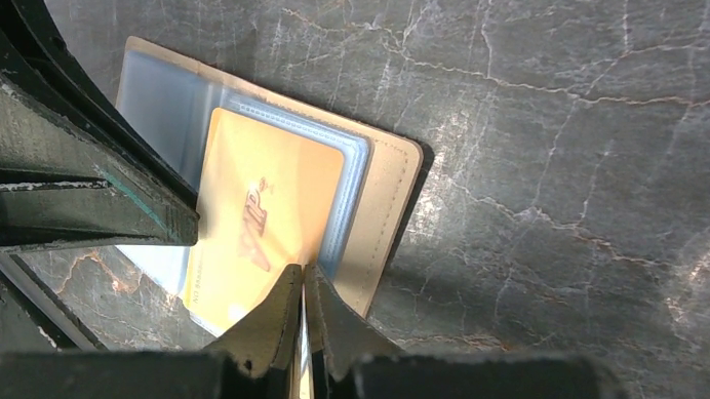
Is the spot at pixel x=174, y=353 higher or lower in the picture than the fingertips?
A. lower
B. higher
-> A.
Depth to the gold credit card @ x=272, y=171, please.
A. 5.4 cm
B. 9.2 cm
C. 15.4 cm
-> C.
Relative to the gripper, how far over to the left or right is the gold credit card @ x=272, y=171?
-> 1.1 cm to the left
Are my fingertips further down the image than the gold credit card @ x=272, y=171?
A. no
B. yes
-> B.
